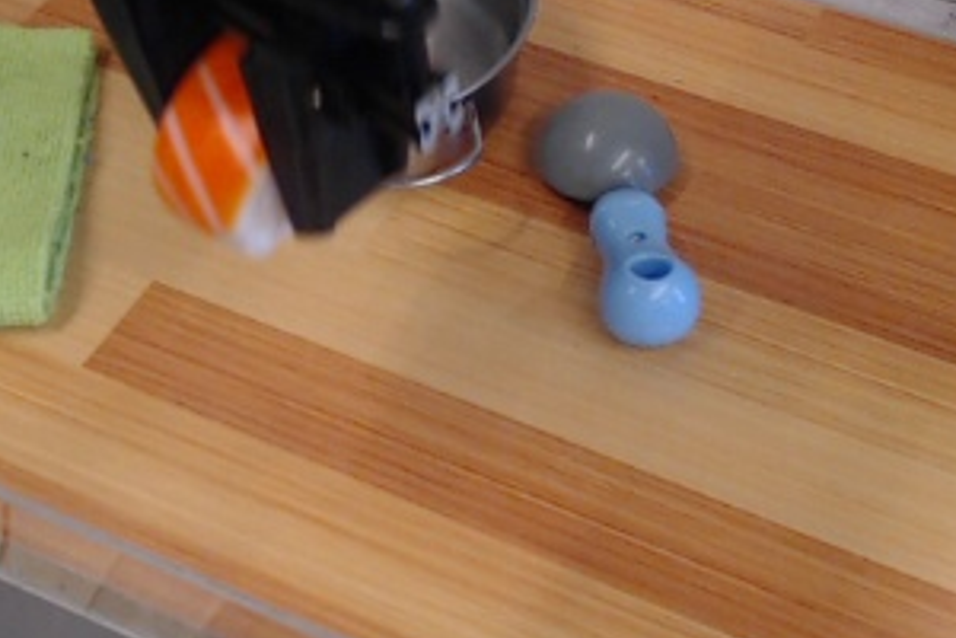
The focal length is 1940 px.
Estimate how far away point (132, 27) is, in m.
0.361
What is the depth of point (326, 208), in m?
0.356
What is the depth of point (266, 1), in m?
0.341
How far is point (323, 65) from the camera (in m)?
0.329
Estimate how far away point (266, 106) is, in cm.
33.8
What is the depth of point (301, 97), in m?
0.329
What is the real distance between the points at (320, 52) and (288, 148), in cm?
2.4
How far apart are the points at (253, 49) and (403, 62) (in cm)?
3.0
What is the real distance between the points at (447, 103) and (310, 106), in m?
0.024
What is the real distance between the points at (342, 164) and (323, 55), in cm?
3.8
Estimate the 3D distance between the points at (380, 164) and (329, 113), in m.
0.036
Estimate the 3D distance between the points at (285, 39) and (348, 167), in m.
0.041
